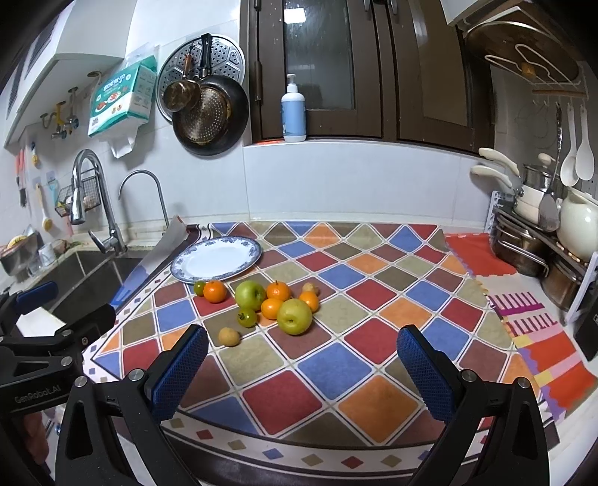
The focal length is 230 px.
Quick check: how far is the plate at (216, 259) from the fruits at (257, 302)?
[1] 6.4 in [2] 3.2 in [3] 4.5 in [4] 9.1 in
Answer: 4
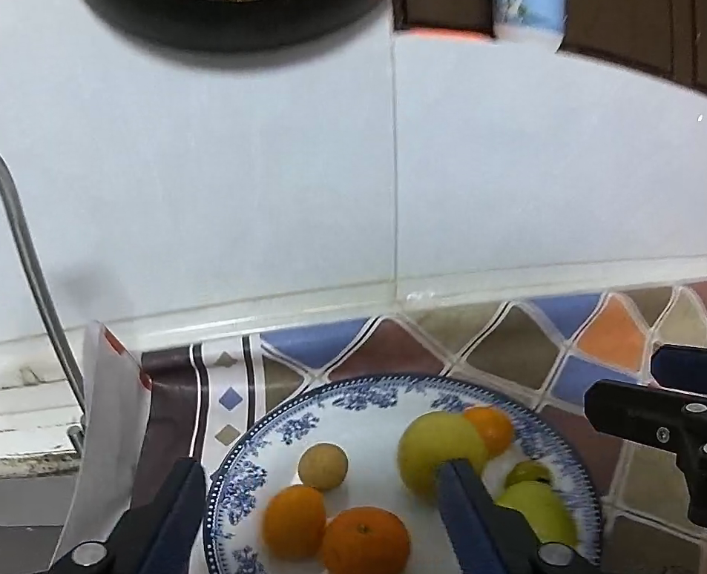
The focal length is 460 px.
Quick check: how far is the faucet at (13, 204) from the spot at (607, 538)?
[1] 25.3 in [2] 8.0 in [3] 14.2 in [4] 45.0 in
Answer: 3
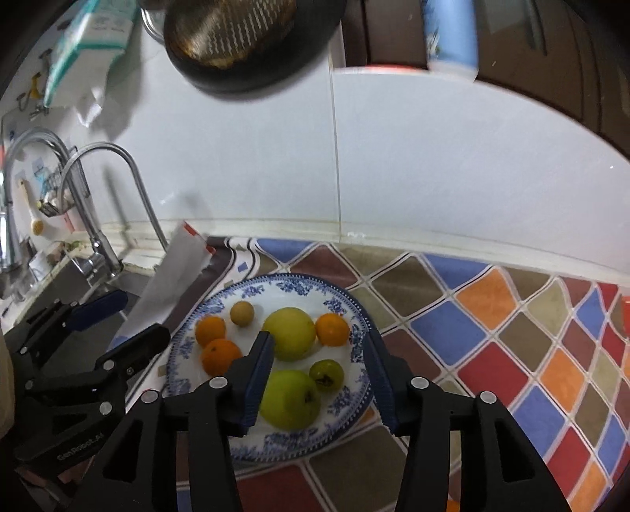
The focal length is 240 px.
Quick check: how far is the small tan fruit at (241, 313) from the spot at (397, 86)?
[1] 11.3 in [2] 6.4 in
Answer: 1
